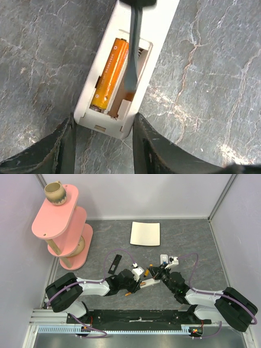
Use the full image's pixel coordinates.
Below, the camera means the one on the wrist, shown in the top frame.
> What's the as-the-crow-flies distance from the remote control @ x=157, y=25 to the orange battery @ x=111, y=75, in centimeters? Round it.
around 4 cm
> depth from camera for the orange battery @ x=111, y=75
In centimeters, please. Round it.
around 14 cm
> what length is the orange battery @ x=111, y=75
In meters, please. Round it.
around 0.04 m
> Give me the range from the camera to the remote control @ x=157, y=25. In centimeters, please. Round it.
around 14 cm
